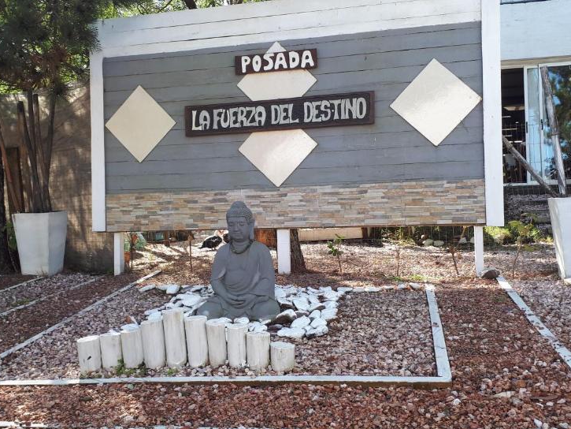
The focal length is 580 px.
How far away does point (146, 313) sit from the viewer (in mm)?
5346

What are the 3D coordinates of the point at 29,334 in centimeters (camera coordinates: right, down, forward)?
(-229, 108, 506)

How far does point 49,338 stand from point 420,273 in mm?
4817

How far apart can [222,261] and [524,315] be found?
2.55 meters

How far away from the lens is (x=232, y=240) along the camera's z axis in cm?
482

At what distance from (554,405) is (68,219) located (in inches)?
275

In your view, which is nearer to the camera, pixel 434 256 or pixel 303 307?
pixel 303 307

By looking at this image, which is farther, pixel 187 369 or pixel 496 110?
pixel 496 110

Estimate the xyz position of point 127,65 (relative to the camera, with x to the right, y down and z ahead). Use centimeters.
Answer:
(-202, -191, 730)

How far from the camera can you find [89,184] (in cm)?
816

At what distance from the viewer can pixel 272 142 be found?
6.92m

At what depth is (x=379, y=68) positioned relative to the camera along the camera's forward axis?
267 inches

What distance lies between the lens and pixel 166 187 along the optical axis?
23.7 ft

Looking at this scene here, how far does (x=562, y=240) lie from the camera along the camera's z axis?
6.53m

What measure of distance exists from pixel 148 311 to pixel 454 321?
271 centimetres

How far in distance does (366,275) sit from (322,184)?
4.78ft

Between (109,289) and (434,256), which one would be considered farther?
(434,256)

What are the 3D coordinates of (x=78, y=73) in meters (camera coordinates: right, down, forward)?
(-2.92, -1.98, 8.00)

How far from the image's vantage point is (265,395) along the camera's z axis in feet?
11.4

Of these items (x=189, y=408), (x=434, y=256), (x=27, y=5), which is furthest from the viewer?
(x=434, y=256)

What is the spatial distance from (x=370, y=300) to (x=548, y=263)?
134 inches

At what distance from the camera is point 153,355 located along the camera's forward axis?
402 centimetres

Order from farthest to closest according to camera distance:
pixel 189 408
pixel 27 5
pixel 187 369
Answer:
1. pixel 27 5
2. pixel 187 369
3. pixel 189 408
